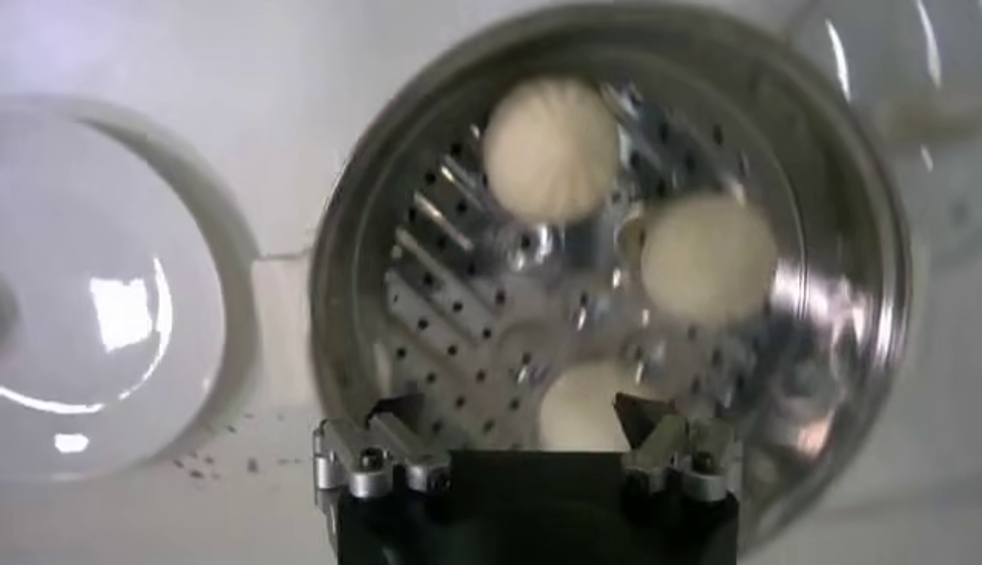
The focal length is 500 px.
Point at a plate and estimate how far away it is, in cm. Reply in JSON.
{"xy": [111, 284], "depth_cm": 44.0}
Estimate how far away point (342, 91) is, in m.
0.420
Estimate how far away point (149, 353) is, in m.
0.454
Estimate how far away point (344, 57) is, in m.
0.415
